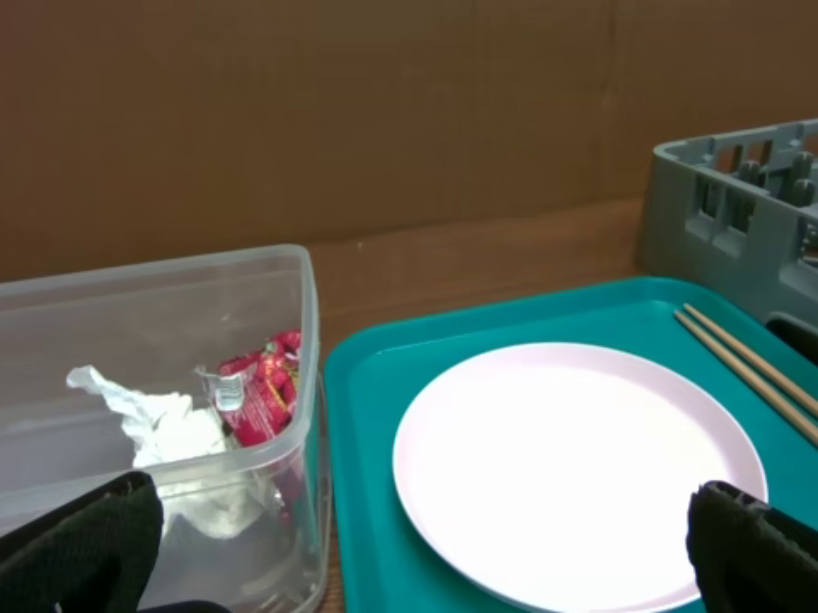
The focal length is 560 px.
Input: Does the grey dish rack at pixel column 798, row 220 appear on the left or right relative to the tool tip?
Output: right
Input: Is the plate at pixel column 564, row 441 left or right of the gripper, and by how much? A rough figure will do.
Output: right: 78 mm
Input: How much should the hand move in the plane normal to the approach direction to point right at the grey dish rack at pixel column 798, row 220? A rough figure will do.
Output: right: 234 mm; down: 31 mm
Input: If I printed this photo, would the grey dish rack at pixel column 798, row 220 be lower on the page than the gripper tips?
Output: no
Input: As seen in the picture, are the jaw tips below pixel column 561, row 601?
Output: no
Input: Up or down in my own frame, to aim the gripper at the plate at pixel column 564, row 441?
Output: down
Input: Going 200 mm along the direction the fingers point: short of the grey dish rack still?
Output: yes
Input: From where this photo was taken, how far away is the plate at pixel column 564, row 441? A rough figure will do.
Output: 314 mm
